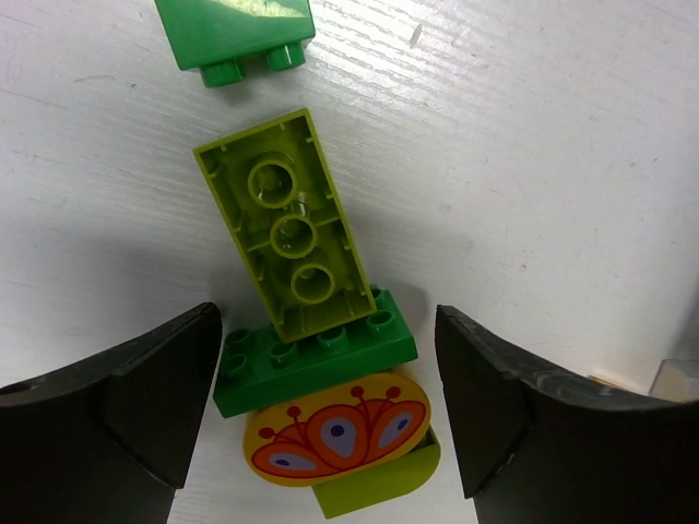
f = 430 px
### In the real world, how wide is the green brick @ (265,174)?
1.2 inches

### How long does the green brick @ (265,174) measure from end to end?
2.4 inches

